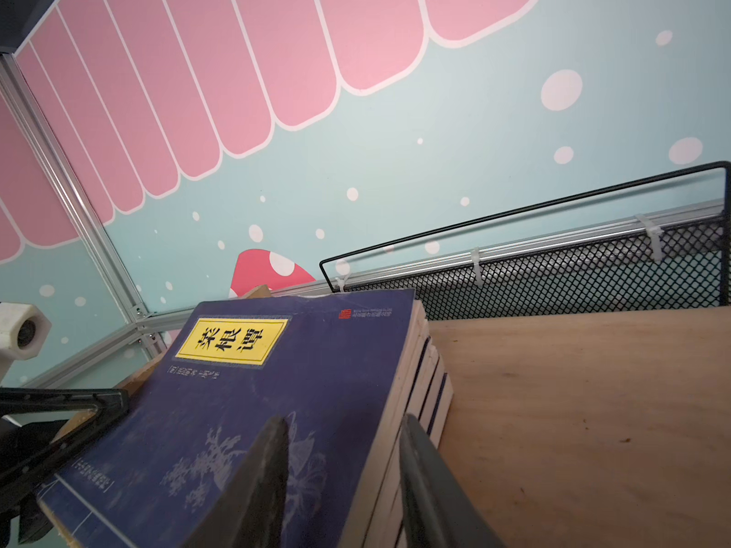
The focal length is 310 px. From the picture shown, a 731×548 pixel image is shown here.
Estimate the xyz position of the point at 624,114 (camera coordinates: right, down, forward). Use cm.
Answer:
(22.4, -13.1, 27.9)

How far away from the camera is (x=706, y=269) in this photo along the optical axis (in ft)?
0.885

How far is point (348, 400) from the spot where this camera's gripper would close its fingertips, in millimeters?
29

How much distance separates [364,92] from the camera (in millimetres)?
347

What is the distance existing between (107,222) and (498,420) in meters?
0.761

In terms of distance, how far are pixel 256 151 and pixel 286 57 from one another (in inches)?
4.77

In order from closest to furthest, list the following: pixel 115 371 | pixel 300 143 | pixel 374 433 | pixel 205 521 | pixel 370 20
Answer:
pixel 205 521 < pixel 374 433 < pixel 370 20 < pixel 300 143 < pixel 115 371

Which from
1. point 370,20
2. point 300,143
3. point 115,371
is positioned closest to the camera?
point 370,20

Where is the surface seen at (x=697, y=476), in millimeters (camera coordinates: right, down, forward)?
(110, 63, 113)

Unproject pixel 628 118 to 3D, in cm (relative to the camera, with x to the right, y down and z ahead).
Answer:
(22.7, -12.7, 28.0)

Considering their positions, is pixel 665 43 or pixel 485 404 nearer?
pixel 485 404

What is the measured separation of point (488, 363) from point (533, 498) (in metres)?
0.073

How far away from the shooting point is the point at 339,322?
6.38 inches

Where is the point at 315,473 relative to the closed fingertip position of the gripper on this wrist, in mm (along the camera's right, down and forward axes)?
(-10, 17, 11)

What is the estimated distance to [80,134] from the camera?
526mm

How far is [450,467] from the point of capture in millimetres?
139

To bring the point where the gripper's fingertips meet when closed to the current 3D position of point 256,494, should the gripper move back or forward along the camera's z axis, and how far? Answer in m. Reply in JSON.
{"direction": "back", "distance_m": 0.031}

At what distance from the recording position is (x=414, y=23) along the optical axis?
0.306m

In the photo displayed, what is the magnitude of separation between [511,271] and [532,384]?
0.181 meters

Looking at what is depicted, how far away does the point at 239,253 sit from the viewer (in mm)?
506

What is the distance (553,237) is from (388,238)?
178mm

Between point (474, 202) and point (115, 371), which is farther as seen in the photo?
point (115, 371)

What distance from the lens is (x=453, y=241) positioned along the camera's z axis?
0.372 metres

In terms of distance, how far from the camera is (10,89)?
50.0 cm

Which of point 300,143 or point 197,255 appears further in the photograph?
point 197,255

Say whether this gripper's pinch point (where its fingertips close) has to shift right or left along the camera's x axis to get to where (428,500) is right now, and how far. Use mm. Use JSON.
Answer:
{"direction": "right", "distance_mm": 21}

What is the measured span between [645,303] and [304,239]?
38.6cm
